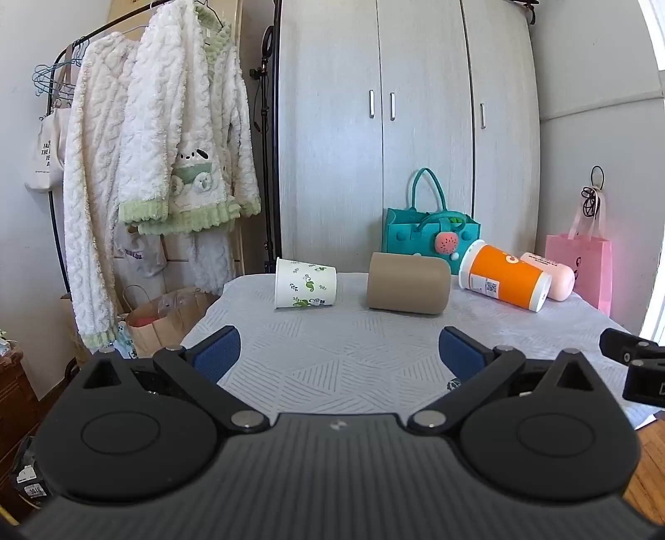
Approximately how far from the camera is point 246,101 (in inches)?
34.04

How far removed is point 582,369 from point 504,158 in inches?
47.13

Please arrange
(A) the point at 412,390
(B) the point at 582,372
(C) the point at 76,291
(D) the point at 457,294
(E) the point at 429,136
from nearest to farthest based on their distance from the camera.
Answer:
(B) the point at 582,372 → (A) the point at 412,390 → (D) the point at 457,294 → (C) the point at 76,291 → (E) the point at 429,136

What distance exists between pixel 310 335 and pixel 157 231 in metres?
0.517

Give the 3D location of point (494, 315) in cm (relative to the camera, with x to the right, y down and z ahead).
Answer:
(21.7, 8.2, 38.1)

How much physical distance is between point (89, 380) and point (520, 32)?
155.4 centimetres

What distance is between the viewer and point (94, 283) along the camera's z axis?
63.1 centimetres

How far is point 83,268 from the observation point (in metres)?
0.606

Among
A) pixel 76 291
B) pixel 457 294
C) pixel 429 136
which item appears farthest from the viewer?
pixel 429 136

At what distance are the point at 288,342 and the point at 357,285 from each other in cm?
19.2

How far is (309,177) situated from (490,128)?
70.8 centimetres

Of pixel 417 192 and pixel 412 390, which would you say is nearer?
pixel 412 390

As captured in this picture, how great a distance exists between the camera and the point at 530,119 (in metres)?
1.001

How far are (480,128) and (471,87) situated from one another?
0.535 ft

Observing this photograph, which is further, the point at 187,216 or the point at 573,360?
the point at 187,216

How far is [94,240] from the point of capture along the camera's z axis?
0.656 meters

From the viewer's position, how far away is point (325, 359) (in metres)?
0.298

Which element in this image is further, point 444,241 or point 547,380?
point 444,241

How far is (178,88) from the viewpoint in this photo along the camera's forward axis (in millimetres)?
547

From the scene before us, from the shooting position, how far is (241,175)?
0.912 meters

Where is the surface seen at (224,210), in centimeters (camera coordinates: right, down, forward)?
(-27.5, -11.0, 72.3)

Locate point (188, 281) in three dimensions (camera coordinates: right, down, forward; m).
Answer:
(-0.613, 0.108, 1.186)

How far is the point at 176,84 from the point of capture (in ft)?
1.770
